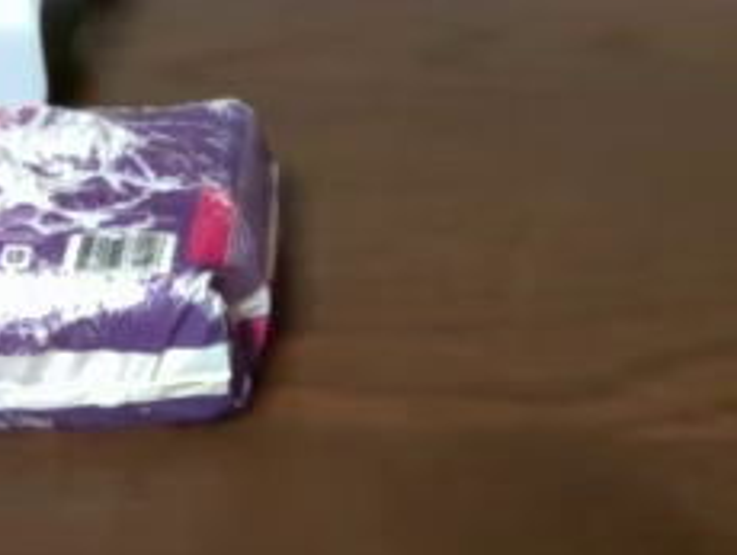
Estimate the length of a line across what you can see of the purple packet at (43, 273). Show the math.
Physical span ≈ 10.6 cm
Endpoints: (38, 106), (49, 424)
Span in pixels = √((49 - 38)² + (424 - 106)²) = 318 px
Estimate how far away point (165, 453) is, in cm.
31.9
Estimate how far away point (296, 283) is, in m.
0.385
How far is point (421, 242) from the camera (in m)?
0.402
